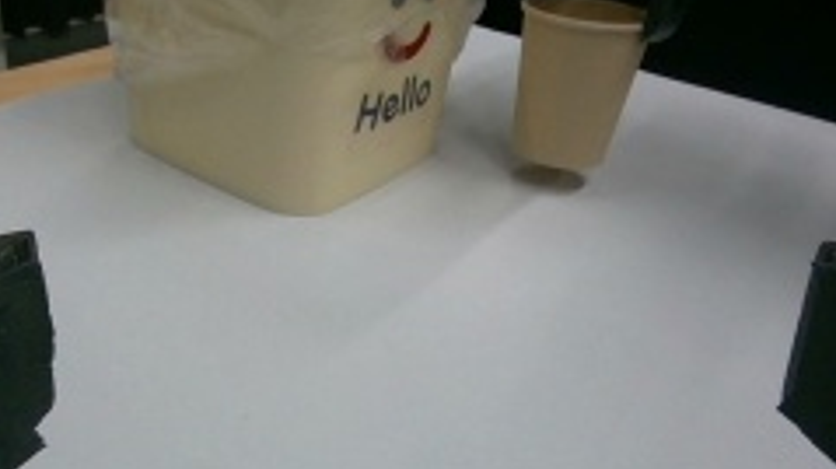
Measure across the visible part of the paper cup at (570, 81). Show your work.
Physical size ≈ 5.6 cm
Edge pixels: (521, 78), (629, 86)
Size in pixels = √((629 - 521)² + (86 - 78)²) = 108 px
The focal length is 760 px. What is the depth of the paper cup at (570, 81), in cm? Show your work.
Distance from the camera = focal length × physical size / size in pixels = 760 × 5.6 / 108 = 39.4 cm
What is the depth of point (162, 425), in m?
0.252
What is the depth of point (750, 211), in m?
0.440
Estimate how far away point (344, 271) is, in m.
0.343
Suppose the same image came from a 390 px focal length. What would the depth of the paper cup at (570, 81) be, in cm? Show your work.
Distance from the camera = focal length × physical size / size in pixels = 390 × 5.6 / 108 = 20.2 cm
